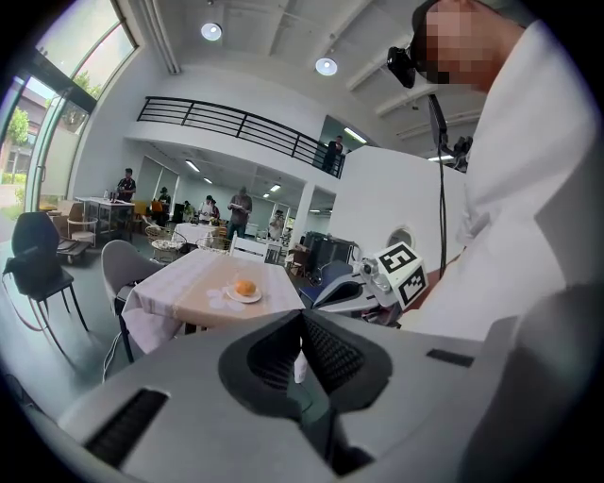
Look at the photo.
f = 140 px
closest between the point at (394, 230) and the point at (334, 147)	point at (394, 230)
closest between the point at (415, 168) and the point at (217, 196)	point at (415, 168)
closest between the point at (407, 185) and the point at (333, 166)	point at (407, 185)
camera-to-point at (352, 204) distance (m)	3.37
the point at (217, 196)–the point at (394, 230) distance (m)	6.99
